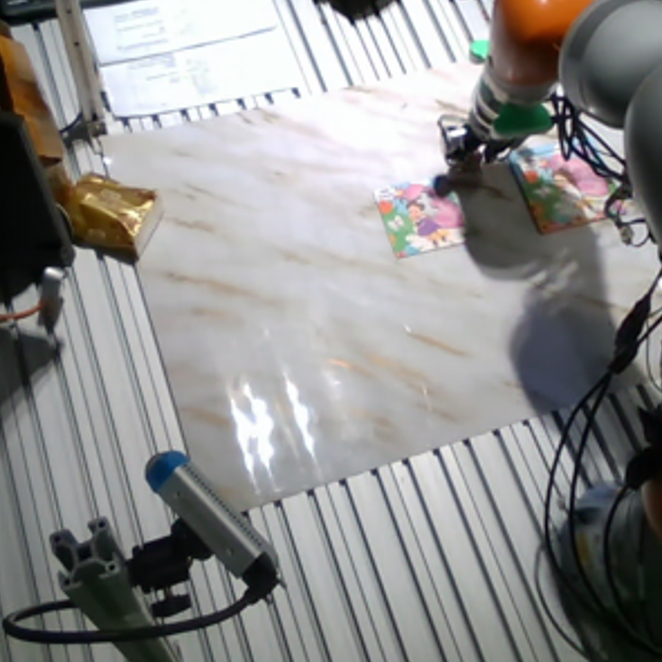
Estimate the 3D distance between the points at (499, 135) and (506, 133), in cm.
1.0
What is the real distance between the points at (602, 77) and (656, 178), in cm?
18.6
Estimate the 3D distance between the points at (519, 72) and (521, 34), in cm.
7.3
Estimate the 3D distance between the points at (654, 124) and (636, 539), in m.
0.42
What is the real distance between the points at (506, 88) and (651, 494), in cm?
55.4
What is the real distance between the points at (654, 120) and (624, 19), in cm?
20.1
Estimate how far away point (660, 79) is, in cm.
85.6
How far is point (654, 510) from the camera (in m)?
0.97
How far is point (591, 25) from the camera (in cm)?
102.5
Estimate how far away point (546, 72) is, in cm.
121.9
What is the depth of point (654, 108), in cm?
84.3
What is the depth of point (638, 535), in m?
1.00
